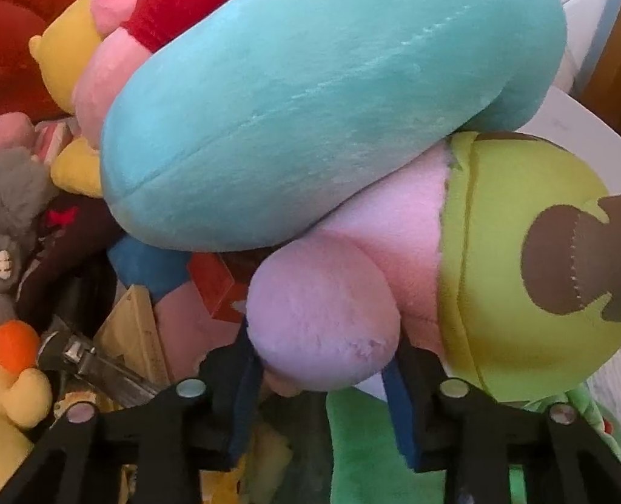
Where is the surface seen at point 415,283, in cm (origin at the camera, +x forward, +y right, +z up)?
(11.5, 3.3, -1.0)

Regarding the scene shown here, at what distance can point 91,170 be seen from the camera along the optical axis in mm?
219

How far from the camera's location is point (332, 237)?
11.9cm

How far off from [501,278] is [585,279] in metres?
0.026

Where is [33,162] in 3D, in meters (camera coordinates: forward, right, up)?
(0.238, -0.228, 0.068)

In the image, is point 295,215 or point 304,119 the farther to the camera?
point 295,215

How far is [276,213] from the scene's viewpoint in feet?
0.385

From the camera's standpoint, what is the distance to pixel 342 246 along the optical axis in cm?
11.6

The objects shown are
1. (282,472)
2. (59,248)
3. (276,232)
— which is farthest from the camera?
(59,248)

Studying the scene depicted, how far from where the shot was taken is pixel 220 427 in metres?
0.075

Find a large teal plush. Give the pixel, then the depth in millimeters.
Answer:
(320,86), 88 millimeters

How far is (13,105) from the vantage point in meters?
0.348

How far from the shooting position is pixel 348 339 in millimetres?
102

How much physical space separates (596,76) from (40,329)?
0.963 meters

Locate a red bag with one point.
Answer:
(5, 14)

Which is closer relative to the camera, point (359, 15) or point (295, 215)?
point (359, 15)

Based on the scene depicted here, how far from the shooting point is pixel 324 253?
0.114 m

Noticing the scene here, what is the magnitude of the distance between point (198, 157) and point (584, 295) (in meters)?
0.119

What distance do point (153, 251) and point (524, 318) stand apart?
0.681 feet
